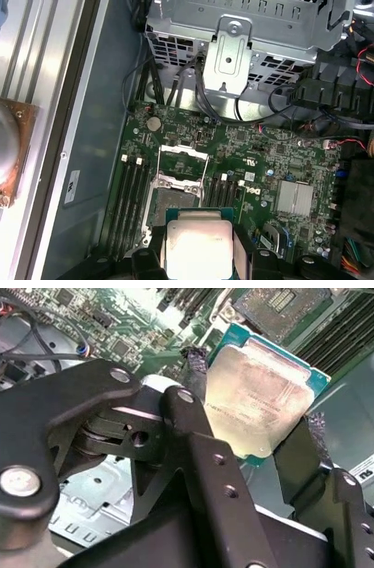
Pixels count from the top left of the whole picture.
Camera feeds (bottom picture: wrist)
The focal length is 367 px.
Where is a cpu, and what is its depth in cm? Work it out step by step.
Location: (264, 390)
Edges: (208, 365), (295, 425)
Apparent size = √((295 − 208)² + (425 − 365)²) = 106 px
Physical size ≈ 4.3 cm
Distance = focal length × physical size ÷ apparent size = 367 × 4.3 ÷ 106 = 14.9 cm
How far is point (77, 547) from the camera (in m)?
0.35
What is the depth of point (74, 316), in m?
0.30
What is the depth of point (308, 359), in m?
0.31
